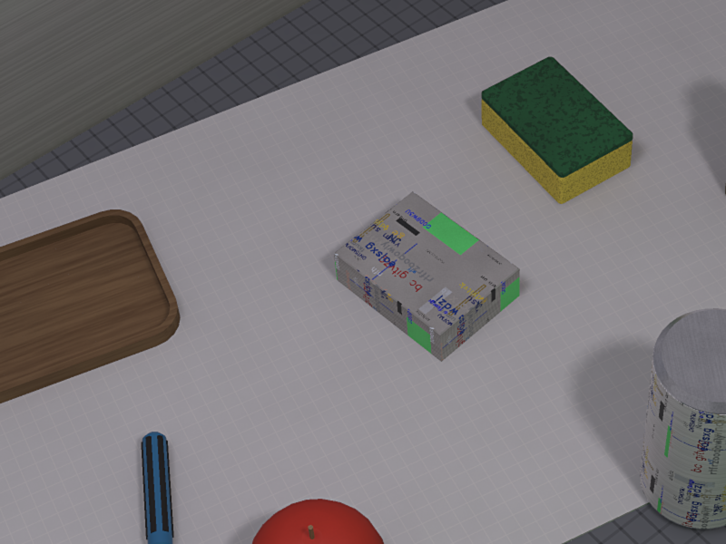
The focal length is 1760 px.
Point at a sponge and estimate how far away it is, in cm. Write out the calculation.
Location: (556, 130)
Endpoints: (506, 79), (607, 179)
Apparent size = √((607 − 506)² + (179 − 79)²) = 142 px
Actual size ≈ 9.4 cm
Distance from the camera = focal length × actual size ÷ apparent size = 1760 × 9.4 ÷ 142 = 116.5 cm
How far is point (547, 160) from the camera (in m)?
1.105
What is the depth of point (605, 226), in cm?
110.9
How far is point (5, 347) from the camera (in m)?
1.076
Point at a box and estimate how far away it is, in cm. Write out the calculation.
Location: (427, 275)
Endpoints: (367, 227), (488, 321)
Apparent size = √((488 − 367)² + (321 − 227)²) = 153 px
Actual size ≈ 9.5 cm
Distance from the camera = focal length × actual size ÷ apparent size = 1760 × 9.5 ÷ 153 = 109.3 cm
